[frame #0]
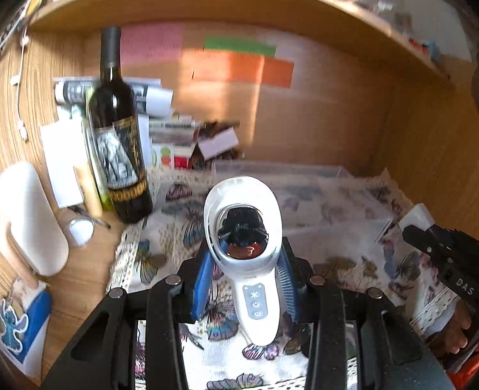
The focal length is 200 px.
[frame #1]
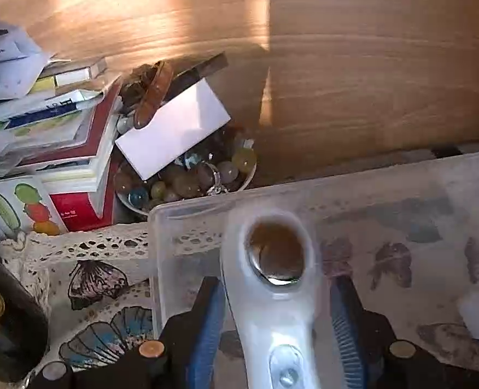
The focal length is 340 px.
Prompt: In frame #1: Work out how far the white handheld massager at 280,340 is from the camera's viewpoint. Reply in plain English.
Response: I'd say 10.4 centimetres.

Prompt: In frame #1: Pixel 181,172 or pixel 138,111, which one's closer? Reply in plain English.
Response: Should be pixel 138,111.

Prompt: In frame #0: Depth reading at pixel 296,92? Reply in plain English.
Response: 37.6 centimetres, roughly.

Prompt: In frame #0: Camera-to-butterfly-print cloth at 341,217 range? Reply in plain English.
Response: Depth: 33.7 centimetres.

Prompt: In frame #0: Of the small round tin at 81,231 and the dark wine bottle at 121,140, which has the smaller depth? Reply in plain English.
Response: The dark wine bottle.

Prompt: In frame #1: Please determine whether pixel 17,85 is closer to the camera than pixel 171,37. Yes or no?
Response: yes

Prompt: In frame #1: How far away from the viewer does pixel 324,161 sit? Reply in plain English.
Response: Approximately 33.0 centimetres.

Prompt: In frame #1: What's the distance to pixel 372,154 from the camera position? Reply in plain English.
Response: Approximately 33.5 centimetres.

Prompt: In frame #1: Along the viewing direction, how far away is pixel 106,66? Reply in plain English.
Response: Maybe 23.9 centimetres.

